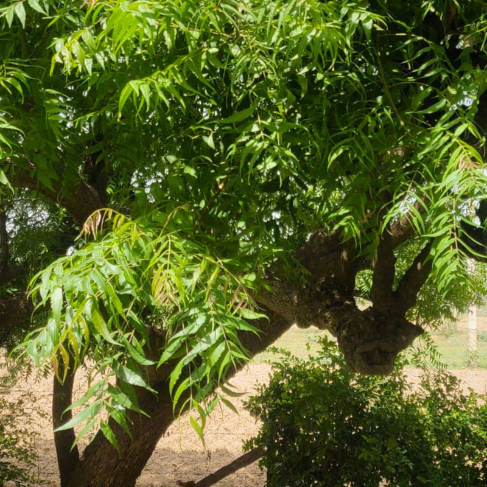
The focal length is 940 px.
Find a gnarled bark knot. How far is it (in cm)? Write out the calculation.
Pixel: (373, 339)
Edge pixels: (330, 330), (413, 340)
Size in the image = √((413 − 330)² + (340 − 330)²) = 84 px
Physical size ≈ 29.1 cm
Depth = focal length × physical size ÷ size in the image = 940 × 29.1 ÷ 84 = 325.6 cm
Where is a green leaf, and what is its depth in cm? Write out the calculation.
Pixel: (81, 416)
Edge pixels: (55, 432), (101, 404)
Size in the image = √((101 − 55)² + (432 − 404)²) = 54 px
Physical size ≈ 11.0 cm
Depth = focal length × physical size ÷ size in the image = 940 × 11.0 ÷ 54 = 191.5 cm
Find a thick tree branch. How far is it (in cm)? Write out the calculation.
Pixel: (69, 201)
Edge pixels: (11, 177), (103, 206)
Size in the image = √((103 − 11)² + (206 − 177)²) = 96 px
Physical size ≈ 33.1 cm
Depth = focal length × physical size ÷ size in the image = 940 × 33.1 ÷ 96 = 324.1 cm
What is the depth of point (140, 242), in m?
2.03
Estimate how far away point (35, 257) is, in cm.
392.8
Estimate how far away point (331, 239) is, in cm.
363.8
